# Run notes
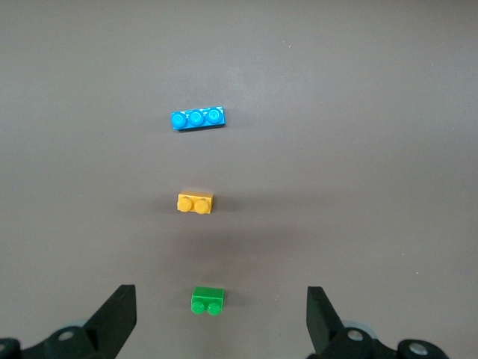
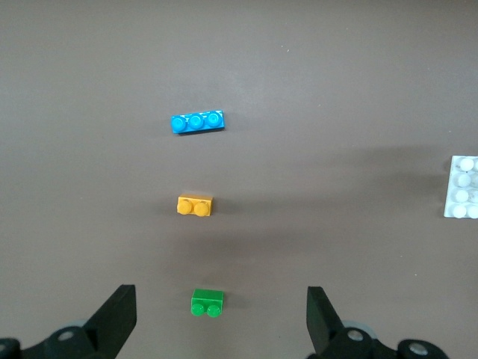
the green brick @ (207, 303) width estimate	6.3 cm
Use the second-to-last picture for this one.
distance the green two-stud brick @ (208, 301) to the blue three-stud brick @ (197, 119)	35.3 cm
